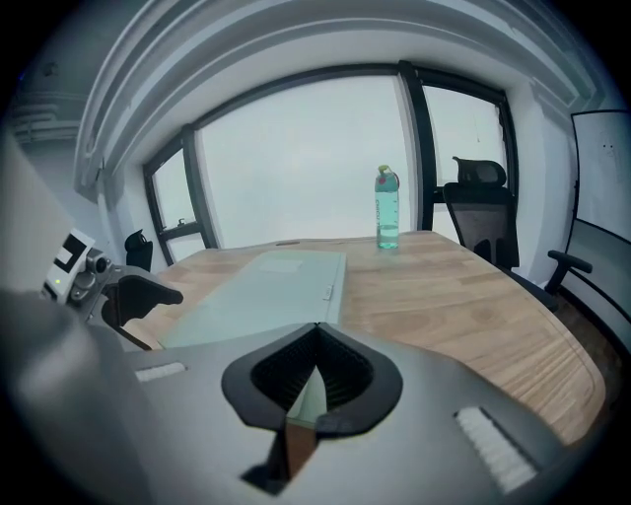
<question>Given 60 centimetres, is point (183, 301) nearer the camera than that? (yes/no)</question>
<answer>yes</answer>
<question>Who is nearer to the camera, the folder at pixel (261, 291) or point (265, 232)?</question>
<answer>folder at pixel (261, 291)</answer>
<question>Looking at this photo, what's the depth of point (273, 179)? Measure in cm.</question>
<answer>92.8</answer>
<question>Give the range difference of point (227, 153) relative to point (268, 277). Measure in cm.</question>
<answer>64.3</answer>
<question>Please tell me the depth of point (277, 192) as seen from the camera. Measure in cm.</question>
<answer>95.9</answer>
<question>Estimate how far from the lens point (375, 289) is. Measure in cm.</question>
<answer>29.6</answer>
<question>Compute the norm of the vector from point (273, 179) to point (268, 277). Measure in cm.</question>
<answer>87.3</answer>
